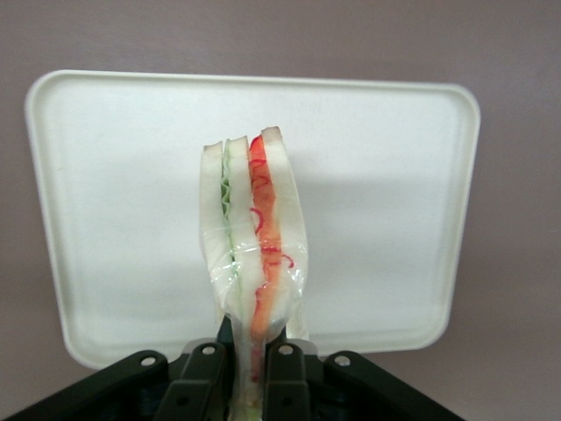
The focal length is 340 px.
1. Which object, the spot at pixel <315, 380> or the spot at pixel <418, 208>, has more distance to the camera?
The spot at pixel <418, 208>.
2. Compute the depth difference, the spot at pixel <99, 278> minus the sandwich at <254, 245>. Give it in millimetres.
172 mm.
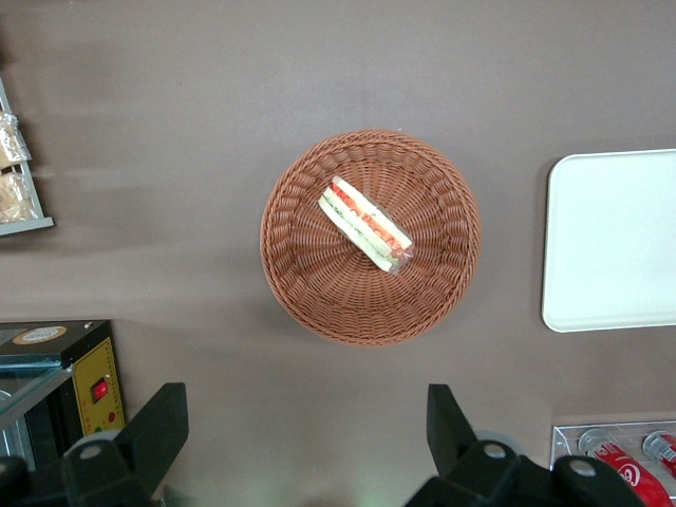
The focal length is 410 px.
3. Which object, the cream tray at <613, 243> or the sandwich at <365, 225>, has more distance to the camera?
The cream tray.
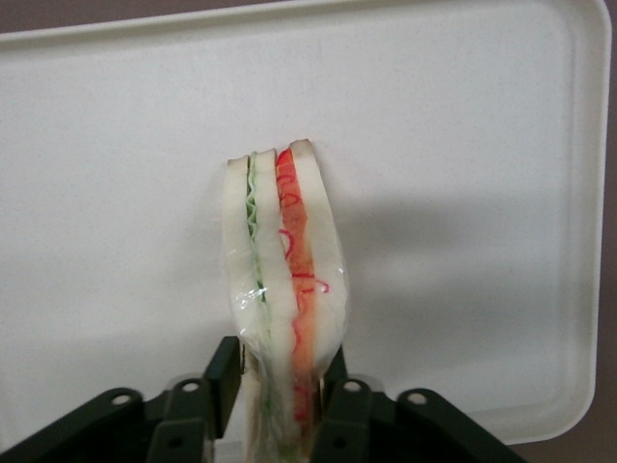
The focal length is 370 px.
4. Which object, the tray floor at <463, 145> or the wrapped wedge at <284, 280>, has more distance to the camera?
The tray floor.
